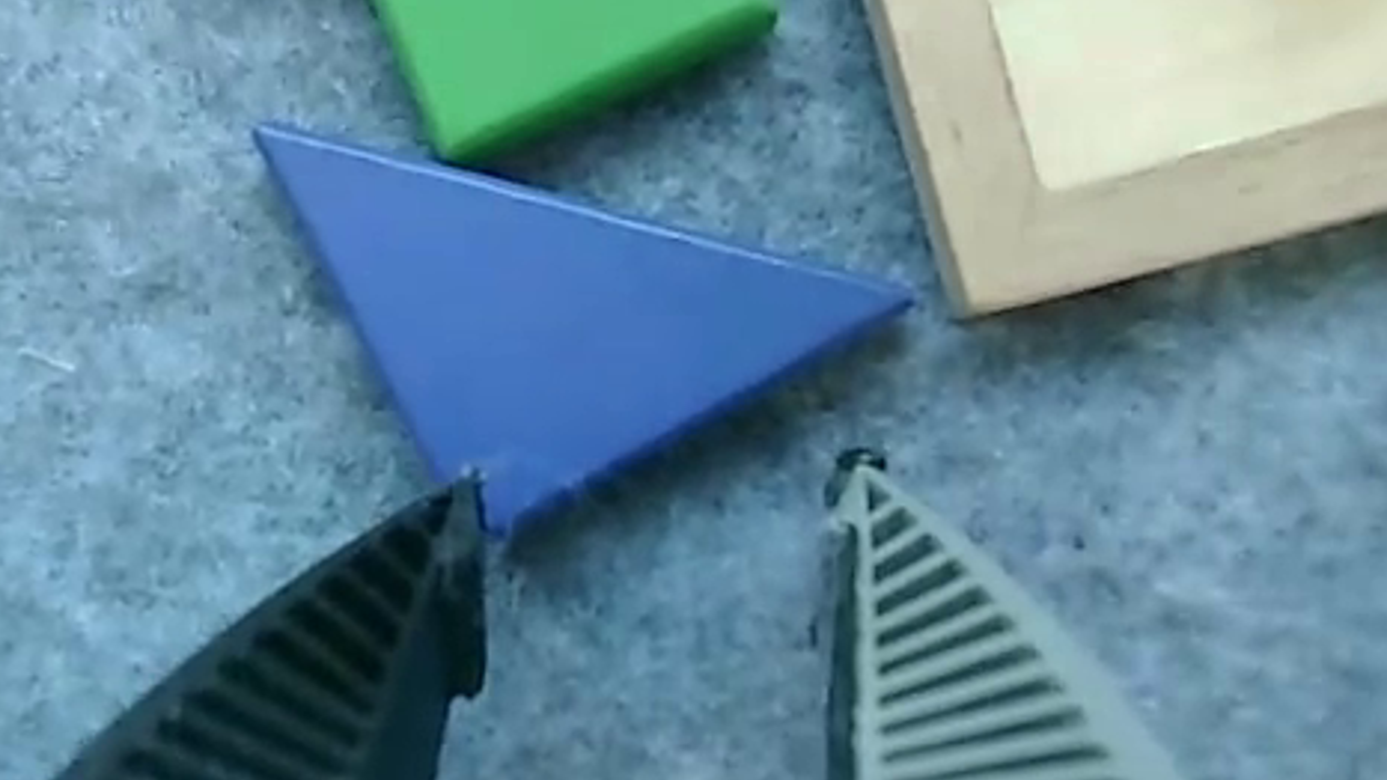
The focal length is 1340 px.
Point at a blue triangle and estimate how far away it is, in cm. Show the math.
Location: (549, 337)
Edges: (501, 527), (585, 208)
Size in pixels = √((585 - 501)² + (527 - 208)²) = 330 px
Real size ≈ 3.0 cm
Depth = focal length × real size / size in pixels = 1340 × 3.0 / 330 = 12.2 cm
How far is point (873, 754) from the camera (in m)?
0.09
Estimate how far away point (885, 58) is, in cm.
12.7
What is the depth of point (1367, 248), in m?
0.13
